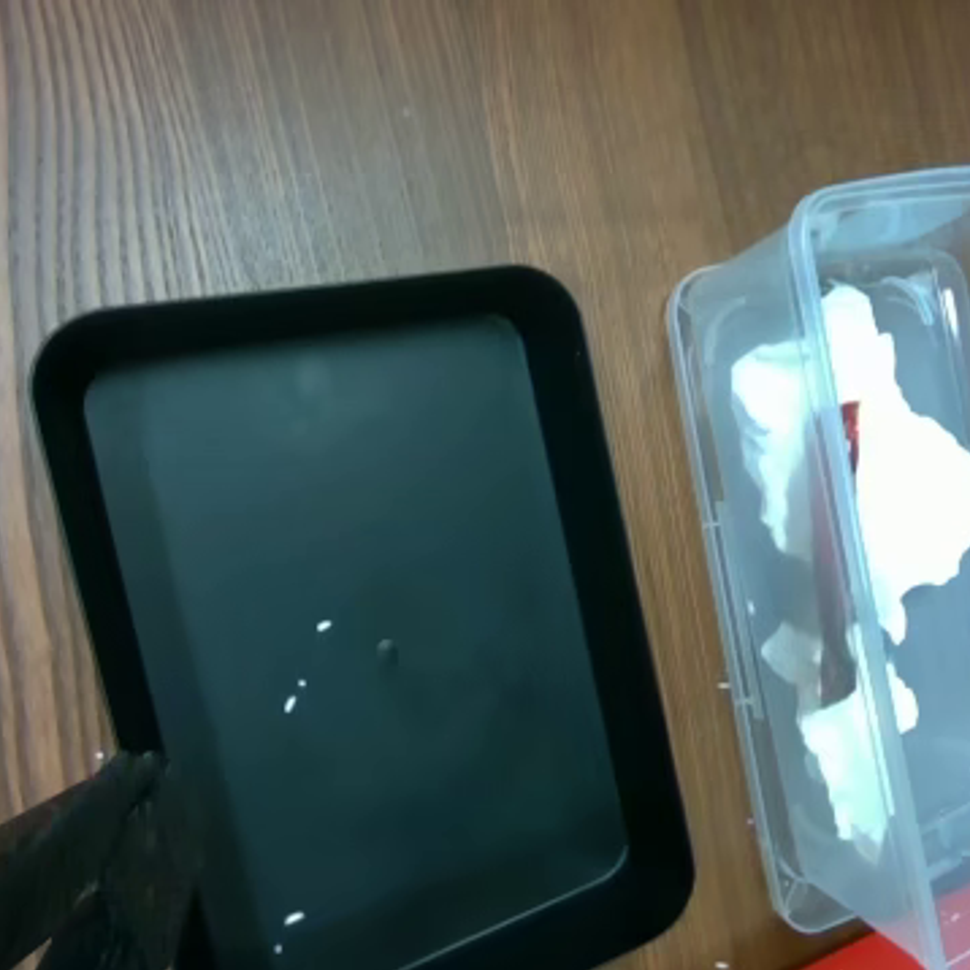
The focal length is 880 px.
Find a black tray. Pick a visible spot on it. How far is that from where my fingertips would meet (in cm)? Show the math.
Where the fingertips would meet: at (607, 801), depth ≈ 9.5 cm
Black tray: at (329, 451), depth ≈ 34.0 cm
Ahead = object depth - fingertip depth = 34.0 - 9.5 = 24.5 cm
Right of the fingertips ≈ -11.0 cm
Down from the fingertips ≈ -4.9 cm
Straight-line distance = sqrt(ahead^2 + right^2 + down^2) = sqrt(24.5^2 + (-11.0)^2 + (-4.9)^2) = 27.3 cm
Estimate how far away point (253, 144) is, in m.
0.334
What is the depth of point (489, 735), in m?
0.363
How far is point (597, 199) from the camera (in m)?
0.397
